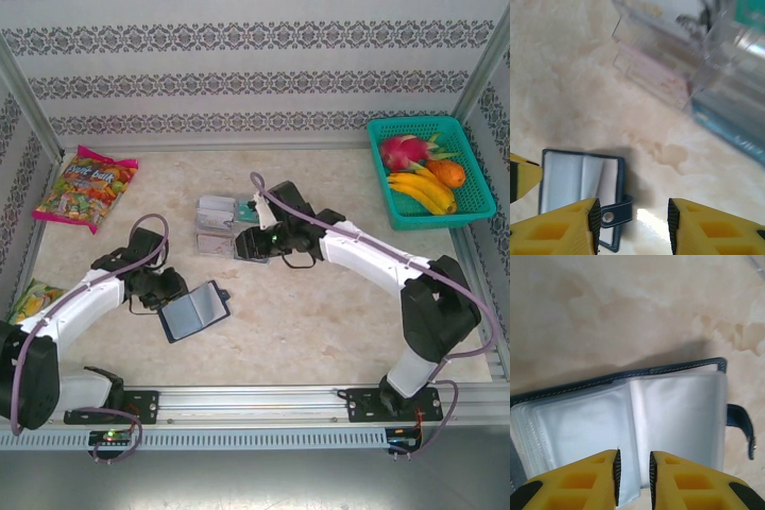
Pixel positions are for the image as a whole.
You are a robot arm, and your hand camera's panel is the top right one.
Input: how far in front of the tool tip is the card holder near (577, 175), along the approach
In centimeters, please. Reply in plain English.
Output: The card holder near (577, 175) lies ahead of the gripper tips, along the gripper axis, by 15 cm.
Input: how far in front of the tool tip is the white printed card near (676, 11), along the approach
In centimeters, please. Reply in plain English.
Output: The white printed card near (676, 11) lies ahead of the gripper tips, along the gripper axis, by 9 cm.
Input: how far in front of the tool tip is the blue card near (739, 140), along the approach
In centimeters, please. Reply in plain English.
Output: The blue card near (739, 140) lies ahead of the gripper tips, along the gripper axis, by 8 cm.
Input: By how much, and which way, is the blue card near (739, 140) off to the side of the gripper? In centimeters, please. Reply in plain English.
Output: The side offset from the fingertips to the blue card near (739, 140) works out to 9 cm right.
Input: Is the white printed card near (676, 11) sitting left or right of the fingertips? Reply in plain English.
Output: To grasp the white printed card near (676, 11), the jaws have to slide right.
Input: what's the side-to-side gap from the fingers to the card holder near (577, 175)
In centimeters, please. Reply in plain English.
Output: Laterally, the card holder near (577, 175) lies away from the gripper tips by 7 cm left.
